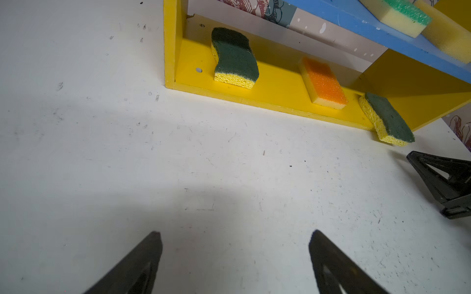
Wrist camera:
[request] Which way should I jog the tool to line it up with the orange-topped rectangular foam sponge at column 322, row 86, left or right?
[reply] It's right for the orange-topped rectangular foam sponge at column 322, row 86.
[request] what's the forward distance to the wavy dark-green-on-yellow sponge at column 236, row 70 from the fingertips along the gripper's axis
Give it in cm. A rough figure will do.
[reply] The wavy dark-green-on-yellow sponge at column 236, row 70 is 20 centimetres ahead.
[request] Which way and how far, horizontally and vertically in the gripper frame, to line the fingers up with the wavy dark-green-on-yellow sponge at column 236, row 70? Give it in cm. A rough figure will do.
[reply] Aligning the claw with the wavy dark-green-on-yellow sponge at column 236, row 70 in the end effector's frame takes 1 centimetre to the right and 7 centimetres up.
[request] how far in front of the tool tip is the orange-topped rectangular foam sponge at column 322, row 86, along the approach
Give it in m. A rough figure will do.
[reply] 0.26 metres.
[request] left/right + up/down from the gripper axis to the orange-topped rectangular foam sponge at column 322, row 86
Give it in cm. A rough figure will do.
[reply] To center the orange-topped rectangular foam sponge at column 322, row 86 on the tool axis, the gripper moves 17 centimetres to the right and 4 centimetres up.
